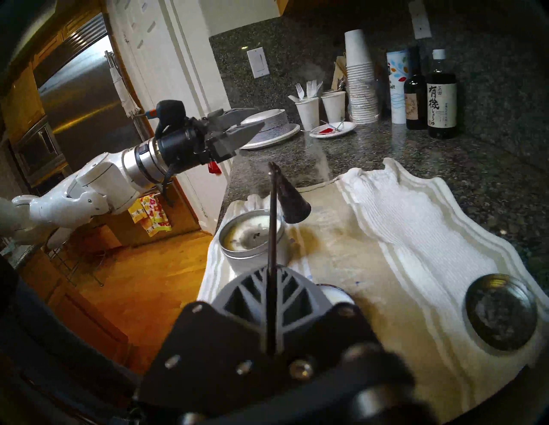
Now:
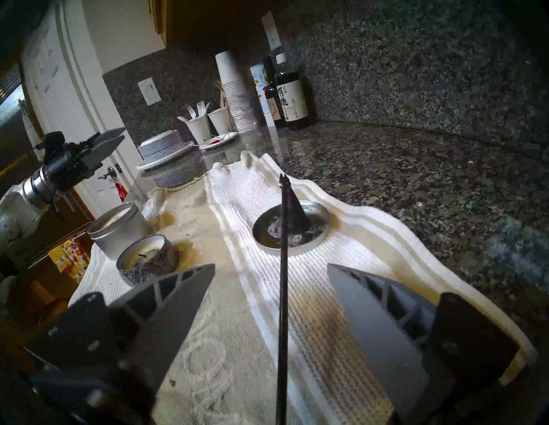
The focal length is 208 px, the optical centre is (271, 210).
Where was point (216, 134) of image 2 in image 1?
[326, 120]
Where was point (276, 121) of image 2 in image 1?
[411, 120]
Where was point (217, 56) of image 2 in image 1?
[347, 34]
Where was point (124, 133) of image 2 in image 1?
[225, 104]
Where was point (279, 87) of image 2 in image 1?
[431, 86]
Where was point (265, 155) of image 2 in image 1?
[438, 180]
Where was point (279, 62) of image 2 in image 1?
[436, 58]
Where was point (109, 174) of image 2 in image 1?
hidden
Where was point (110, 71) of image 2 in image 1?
[218, 34]
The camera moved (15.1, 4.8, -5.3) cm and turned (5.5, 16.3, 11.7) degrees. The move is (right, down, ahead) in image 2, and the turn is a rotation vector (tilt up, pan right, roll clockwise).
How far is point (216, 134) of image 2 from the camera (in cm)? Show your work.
Same point in image 1: (326, 120)
Lens distortion: small
Corrected for the turn = (326, 120) rotated by (-5.5, -16.3, -11.7) degrees = (249, 142)
Parallax in x = 249 - 216 = 33 px
Pixels from centre = 249 - 271 = -22 px
Depth = (focal length * move right - pixels from centre * move ahead) / parallax = (208 * 15.1 - (-22) * (-5.3)) / 33 = (3140.8 - 116.6) / 33 = 3024.2 / 33 = 91.6 cm
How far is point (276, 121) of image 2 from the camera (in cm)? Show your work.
Same point in image 1: (411, 120)
Lens distortion: too large to triangulate
Estimated depth ≈ 67.9 cm
